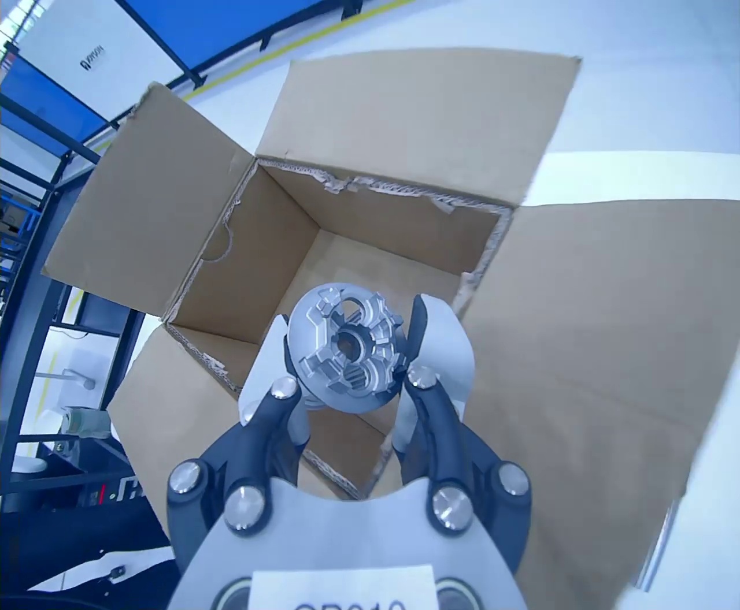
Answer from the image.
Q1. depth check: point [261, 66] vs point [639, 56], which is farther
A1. Point [261, 66]

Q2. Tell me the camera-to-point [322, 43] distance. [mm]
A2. About 1778mm

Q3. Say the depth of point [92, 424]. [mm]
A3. About 790mm

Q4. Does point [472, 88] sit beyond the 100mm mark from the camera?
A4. Yep

